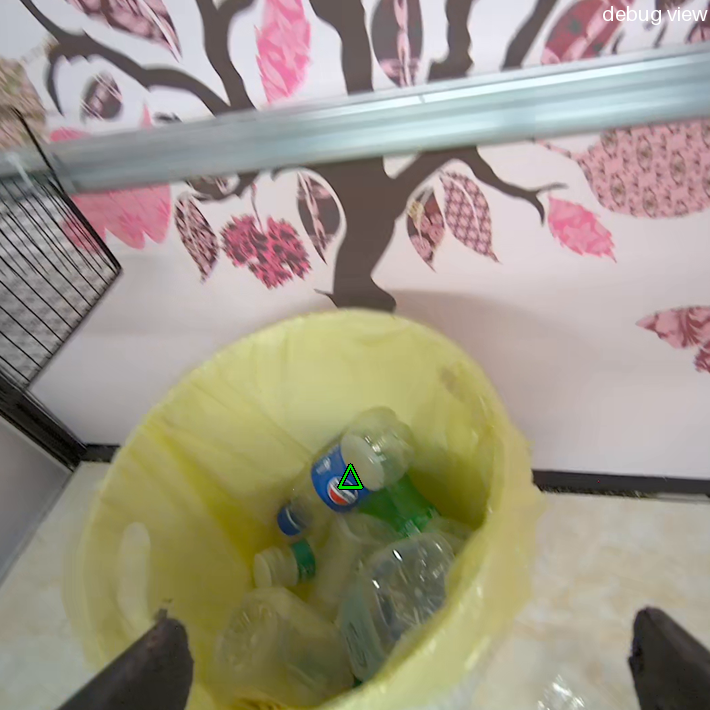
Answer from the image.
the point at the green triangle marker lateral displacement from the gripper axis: left by 1.9 inches
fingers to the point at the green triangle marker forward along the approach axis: 10.4 inches
